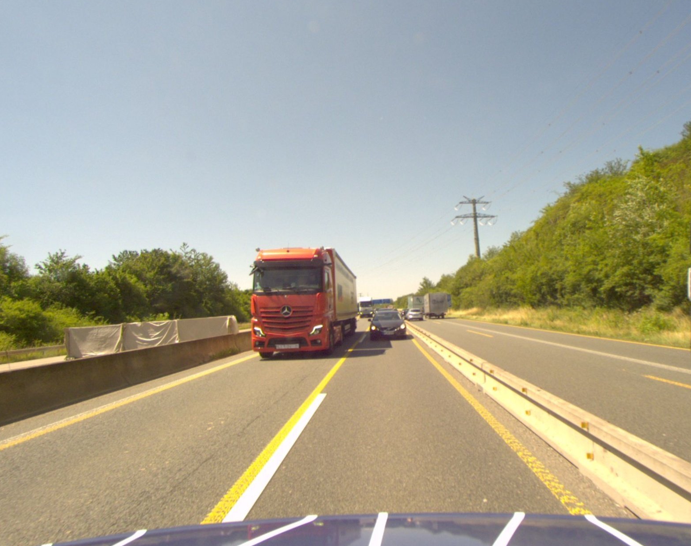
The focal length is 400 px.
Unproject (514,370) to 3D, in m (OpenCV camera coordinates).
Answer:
(4.23, 2.42, 9.50)

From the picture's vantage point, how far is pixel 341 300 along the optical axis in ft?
59.1

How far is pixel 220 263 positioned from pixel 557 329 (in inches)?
2668

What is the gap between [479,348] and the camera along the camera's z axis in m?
14.7

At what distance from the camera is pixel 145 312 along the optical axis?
55.6 m

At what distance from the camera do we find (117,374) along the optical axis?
31.1ft

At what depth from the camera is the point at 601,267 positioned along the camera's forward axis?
21.7m

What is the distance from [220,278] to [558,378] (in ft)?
238

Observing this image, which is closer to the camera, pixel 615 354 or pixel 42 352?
pixel 615 354

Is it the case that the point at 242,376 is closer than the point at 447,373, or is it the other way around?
the point at 447,373

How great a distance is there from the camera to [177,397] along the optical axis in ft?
28.0

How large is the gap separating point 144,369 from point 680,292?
19.6m

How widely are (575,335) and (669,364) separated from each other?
9730mm

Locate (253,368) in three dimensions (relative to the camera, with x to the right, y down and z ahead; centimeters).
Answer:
(-273, 293, 1238)

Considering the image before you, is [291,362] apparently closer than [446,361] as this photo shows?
No

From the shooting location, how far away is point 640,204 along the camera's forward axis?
22567 mm

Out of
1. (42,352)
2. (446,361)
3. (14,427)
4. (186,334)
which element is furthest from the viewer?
(42,352)

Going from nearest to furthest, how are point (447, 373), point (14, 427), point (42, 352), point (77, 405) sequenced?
point (14, 427), point (77, 405), point (447, 373), point (42, 352)

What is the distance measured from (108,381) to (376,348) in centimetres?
988

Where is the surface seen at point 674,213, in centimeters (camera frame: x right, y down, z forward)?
(1558, -280, 1795)

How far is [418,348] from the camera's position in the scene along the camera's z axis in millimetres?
15657

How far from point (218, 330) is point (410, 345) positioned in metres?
13.9

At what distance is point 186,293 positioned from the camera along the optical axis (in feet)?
204
